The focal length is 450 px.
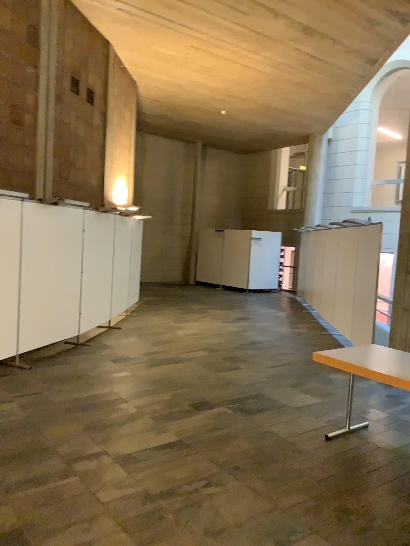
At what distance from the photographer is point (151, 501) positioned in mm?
2768

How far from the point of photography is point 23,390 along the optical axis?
14.6 ft

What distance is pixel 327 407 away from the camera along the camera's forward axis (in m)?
4.43

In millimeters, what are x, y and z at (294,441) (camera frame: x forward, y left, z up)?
(3688, -737, -1422)

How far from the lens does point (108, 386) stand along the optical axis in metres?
4.72

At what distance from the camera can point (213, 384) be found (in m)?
4.95

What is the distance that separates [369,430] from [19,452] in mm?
2890

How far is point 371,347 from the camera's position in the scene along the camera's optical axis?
4121 mm

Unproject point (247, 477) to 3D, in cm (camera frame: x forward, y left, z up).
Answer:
(310, -30, -144)

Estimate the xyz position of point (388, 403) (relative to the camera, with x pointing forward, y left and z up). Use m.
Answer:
(4.64, -1.89, -1.40)

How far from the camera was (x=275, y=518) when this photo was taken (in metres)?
2.68

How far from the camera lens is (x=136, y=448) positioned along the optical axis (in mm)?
3436

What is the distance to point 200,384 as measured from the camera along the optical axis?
4930 millimetres

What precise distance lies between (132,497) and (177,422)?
115cm

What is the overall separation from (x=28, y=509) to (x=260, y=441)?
1.81 meters
